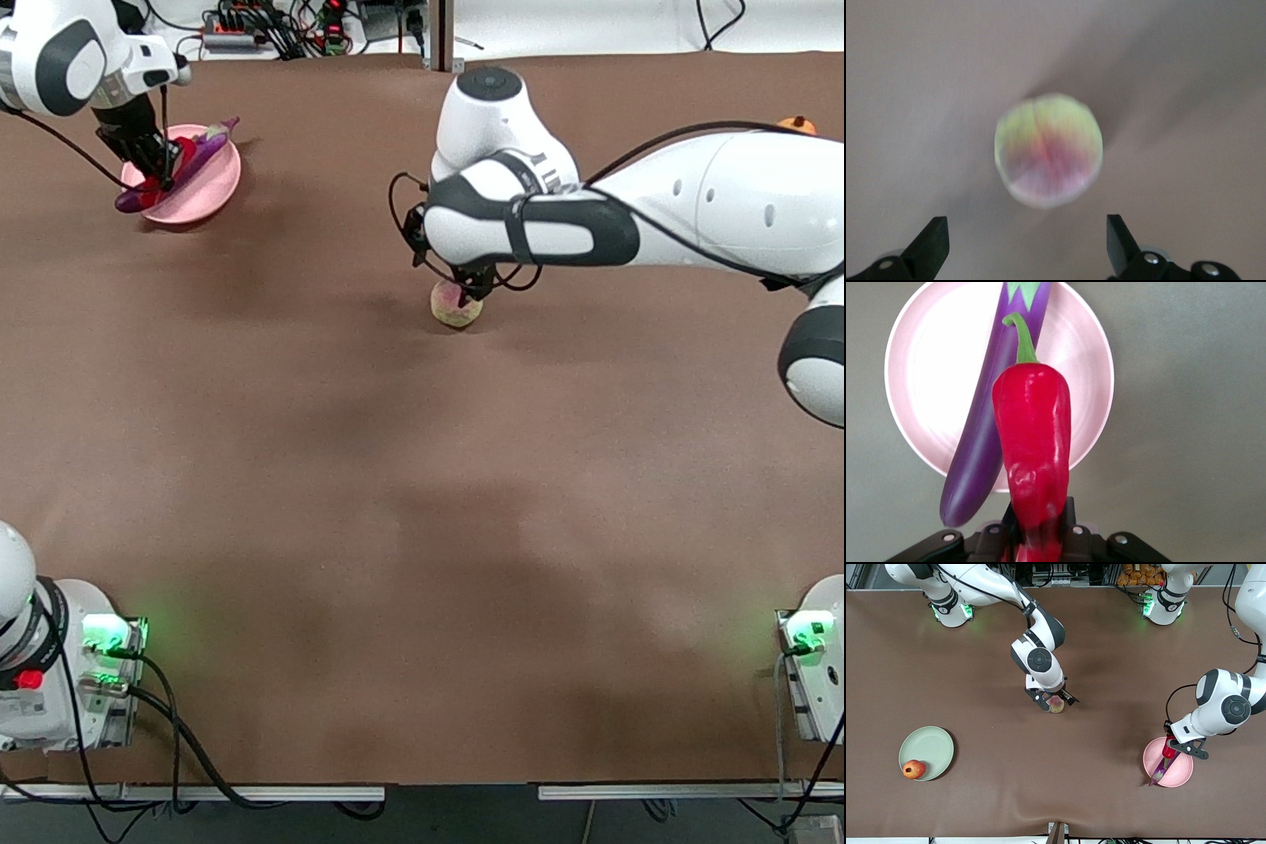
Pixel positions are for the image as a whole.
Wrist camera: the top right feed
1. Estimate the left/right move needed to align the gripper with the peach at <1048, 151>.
right by 1.3 centimetres
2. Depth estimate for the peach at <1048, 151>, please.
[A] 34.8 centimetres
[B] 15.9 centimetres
[B] 15.9 centimetres
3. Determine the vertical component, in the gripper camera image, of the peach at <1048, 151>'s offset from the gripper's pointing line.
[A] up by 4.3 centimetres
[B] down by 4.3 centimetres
[A] up by 4.3 centimetres
